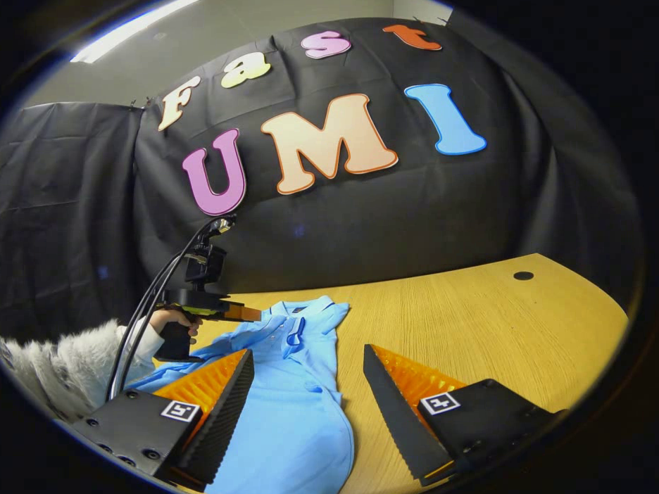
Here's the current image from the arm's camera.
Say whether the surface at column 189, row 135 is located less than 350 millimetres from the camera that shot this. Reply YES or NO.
NO.
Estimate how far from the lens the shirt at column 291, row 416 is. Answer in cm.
About 19.7 centimetres.
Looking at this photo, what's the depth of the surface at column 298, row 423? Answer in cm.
Roughly 18.5 centimetres from the viewpoint.
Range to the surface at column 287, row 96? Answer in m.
It's about 0.598 metres away.
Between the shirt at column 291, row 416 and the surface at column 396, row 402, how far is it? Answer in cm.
About 21.0 centimetres.
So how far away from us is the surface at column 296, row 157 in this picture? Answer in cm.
Close to 61.9 centimetres.
